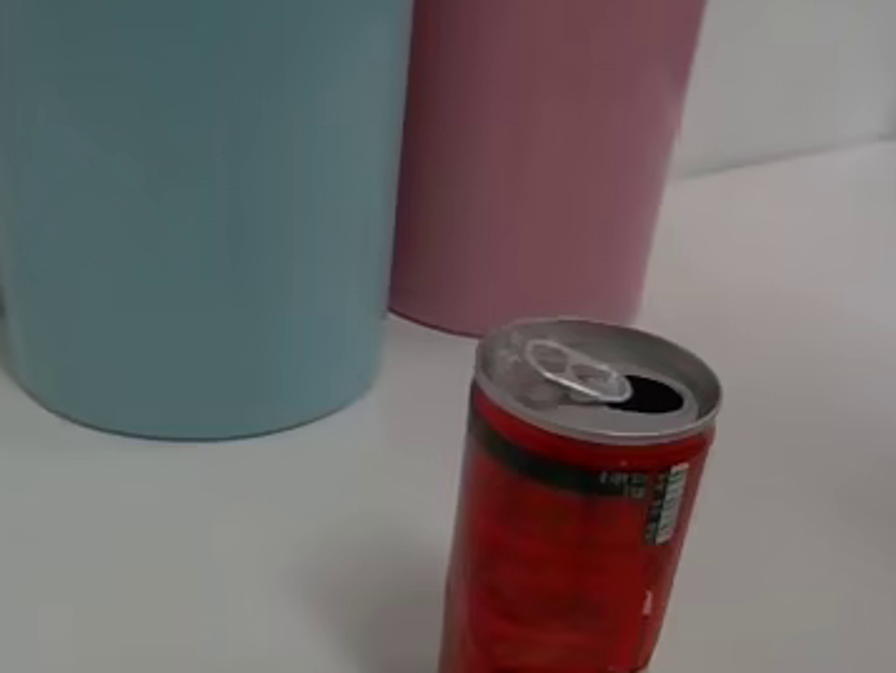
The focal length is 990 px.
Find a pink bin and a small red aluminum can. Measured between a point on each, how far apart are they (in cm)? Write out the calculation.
Pink bin: pixel (556, 43), depth: about 38.6 cm
Small red aluminum can: pixel (566, 556), depth: about 20.0 cm
Difference across the image: about 18.2 cm
Depth difference = 38.6 - 20.0 = 18.6 cm
Total distance = sqrt(difference across the image^2 + depth difference^2) = sqrt(18.2^2 + 18.6^2) = 26.0 cm
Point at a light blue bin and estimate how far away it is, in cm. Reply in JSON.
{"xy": [163, 58], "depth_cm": 28.9}
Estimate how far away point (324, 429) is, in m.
0.380
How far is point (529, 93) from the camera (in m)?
0.397
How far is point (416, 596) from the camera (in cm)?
29.8
